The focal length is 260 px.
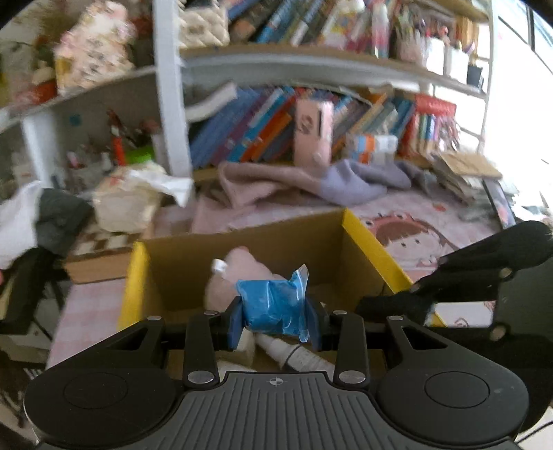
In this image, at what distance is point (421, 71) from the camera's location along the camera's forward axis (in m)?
0.48

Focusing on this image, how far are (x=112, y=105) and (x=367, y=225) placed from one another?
2.517ft

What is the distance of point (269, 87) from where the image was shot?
20.70 inches

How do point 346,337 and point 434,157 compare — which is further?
point 434,157

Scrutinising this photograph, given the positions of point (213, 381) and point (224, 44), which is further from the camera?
point (224, 44)

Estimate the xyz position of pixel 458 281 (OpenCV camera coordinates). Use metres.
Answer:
(0.106, 0.025, 0.122)

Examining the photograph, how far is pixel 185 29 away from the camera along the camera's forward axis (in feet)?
1.12

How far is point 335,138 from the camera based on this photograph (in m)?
0.61

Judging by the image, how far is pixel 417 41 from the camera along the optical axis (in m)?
0.43

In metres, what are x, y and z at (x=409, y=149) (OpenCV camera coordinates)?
(0.410, -0.278, 0.693)

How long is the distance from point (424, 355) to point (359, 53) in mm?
610

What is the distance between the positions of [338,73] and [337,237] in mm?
627

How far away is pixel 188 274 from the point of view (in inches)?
10.83

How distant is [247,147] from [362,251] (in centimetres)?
42.8

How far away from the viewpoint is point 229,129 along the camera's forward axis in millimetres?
553

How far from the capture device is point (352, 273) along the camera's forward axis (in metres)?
0.29

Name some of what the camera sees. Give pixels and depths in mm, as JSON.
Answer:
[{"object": "crinkled blue packet", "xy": [272, 306], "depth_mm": 124}, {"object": "open yellow cardboard box", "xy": [370, 249], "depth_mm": 246}, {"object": "tissue box", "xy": [128, 201], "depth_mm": 334}, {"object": "white tube", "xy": [293, 351], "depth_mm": 233}, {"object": "cartoon-printed mat", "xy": [407, 235], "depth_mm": 445}, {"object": "pink plush toy", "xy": [238, 268], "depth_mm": 248}]

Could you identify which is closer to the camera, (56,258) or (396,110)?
(56,258)
